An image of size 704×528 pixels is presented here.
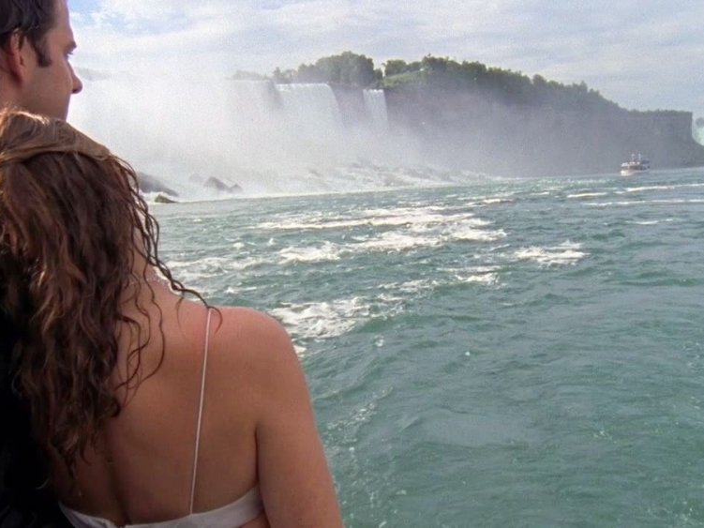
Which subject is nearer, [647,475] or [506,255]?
[647,475]

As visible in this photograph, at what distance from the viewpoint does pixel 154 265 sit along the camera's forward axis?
4.32 ft

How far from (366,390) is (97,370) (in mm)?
5623

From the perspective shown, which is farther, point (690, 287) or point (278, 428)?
point (690, 287)

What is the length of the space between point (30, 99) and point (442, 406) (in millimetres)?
5312

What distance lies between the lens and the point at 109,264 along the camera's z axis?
3.88 ft

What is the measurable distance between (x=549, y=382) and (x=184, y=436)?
586 cm

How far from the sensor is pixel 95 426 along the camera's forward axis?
118 cm

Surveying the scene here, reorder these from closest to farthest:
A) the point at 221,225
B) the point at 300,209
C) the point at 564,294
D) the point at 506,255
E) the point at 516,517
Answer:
the point at 516,517, the point at 564,294, the point at 506,255, the point at 221,225, the point at 300,209

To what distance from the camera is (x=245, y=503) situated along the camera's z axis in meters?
1.34

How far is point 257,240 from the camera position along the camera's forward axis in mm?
18597

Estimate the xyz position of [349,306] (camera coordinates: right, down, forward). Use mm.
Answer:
(-44, 615, 10120)

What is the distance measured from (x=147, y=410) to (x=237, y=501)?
0.27 meters

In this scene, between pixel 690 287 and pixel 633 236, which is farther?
pixel 633 236

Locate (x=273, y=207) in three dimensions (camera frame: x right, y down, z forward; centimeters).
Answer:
(-376, -268, 3298)

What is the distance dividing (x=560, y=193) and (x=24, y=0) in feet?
117

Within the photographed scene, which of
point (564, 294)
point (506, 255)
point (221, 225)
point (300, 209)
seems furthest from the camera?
point (300, 209)

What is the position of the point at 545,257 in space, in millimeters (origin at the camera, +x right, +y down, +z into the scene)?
(3779, -127, 13827)

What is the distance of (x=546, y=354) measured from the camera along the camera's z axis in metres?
7.47

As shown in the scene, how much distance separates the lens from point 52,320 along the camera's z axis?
1.11 metres

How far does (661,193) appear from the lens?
3160 centimetres

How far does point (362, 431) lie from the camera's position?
5719 mm

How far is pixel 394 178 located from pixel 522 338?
175ft
